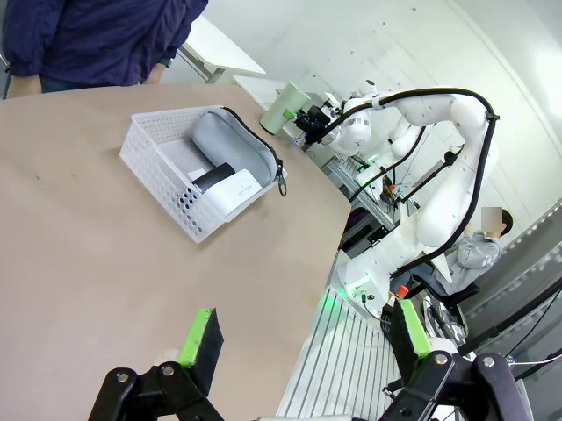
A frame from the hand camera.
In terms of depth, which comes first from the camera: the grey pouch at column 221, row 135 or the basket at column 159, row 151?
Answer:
the basket
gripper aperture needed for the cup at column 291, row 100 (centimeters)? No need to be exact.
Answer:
8 cm
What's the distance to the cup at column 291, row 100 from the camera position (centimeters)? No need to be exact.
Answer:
91 cm
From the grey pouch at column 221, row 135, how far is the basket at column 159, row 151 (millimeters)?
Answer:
212 mm
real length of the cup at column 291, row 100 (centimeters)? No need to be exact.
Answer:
16 cm
